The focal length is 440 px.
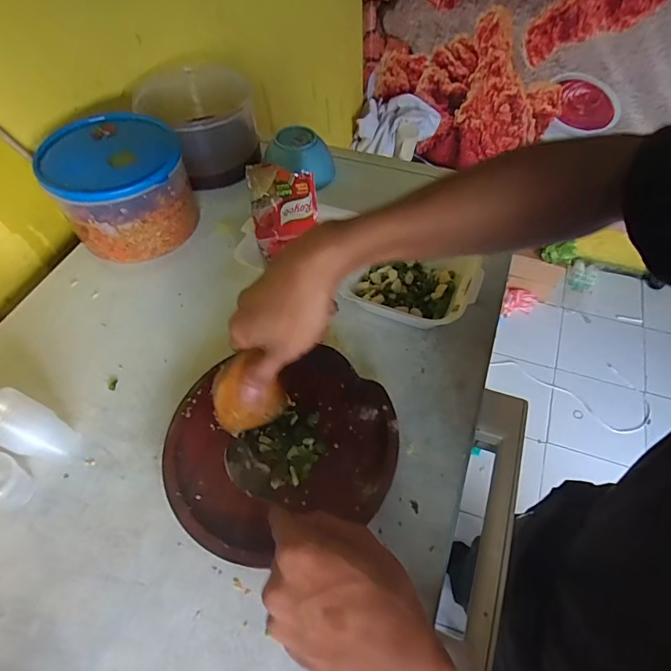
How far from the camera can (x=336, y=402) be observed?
1.329 ft

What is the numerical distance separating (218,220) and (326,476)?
14.76 inches

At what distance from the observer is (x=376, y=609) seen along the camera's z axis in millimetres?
226

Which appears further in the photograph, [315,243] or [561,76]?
[561,76]

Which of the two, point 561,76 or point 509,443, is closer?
point 509,443

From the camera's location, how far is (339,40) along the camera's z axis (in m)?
1.243

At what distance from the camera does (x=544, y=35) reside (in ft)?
4.100

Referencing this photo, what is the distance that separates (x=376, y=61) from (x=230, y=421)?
1.466 meters

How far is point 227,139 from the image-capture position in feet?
1.950

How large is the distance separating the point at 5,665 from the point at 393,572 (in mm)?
292

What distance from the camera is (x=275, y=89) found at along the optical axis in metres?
1.187

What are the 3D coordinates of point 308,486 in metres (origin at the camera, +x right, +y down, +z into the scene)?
(-0.021, 0.124, 0.360)

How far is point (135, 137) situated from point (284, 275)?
1.107 feet

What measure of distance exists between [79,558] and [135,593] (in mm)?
56

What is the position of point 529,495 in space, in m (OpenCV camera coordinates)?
(0.577, 0.475, 1.273)

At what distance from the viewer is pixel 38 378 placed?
0.454 metres

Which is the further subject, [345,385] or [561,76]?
[561,76]

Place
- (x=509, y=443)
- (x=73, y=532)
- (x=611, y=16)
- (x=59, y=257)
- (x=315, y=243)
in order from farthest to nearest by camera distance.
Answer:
(x=611, y=16), (x=59, y=257), (x=509, y=443), (x=73, y=532), (x=315, y=243)

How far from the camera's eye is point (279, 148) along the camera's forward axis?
0.591m

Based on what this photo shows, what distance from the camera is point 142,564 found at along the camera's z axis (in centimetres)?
34.9

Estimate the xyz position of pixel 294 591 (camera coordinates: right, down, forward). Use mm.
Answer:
(-22, 138, 235)

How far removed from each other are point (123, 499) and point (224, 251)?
11.67 inches

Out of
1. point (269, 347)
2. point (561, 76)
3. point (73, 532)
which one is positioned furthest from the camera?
point (561, 76)
